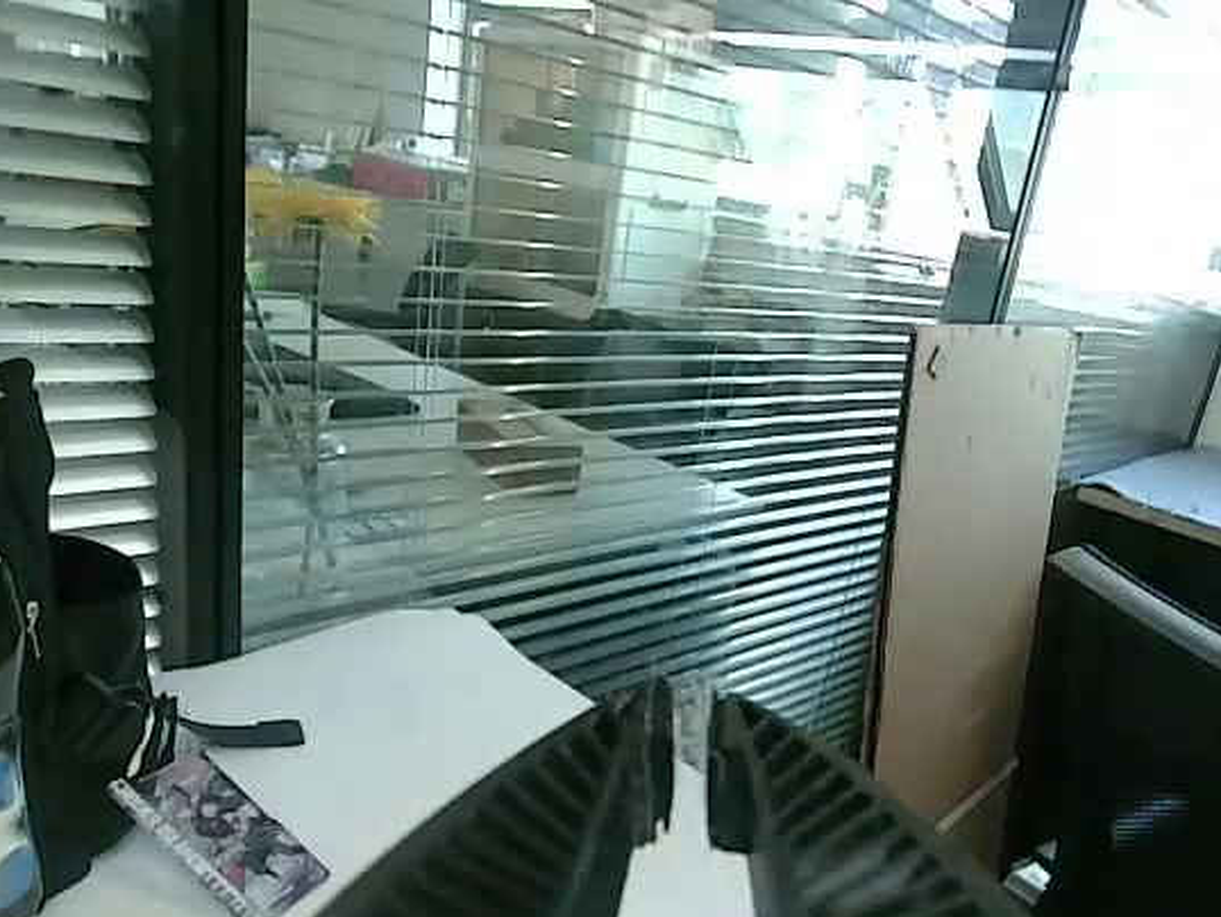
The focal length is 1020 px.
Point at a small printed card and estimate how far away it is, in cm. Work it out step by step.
Location: (221, 838)
Edges: (157, 771), (293, 905)
Size in the image = √((293 − 157)² + (905 − 771)²) = 191 px
Real size ≈ 9.5 cm
Distance from the camera = focal length × real size ÷ size in the image = 1020 × 9.5 ÷ 191 = 50.7 cm
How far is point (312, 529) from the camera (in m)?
0.73
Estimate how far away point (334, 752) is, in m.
0.61
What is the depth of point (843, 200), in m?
0.97
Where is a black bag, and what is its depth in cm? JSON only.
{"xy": [48, 659], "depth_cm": 43.7}
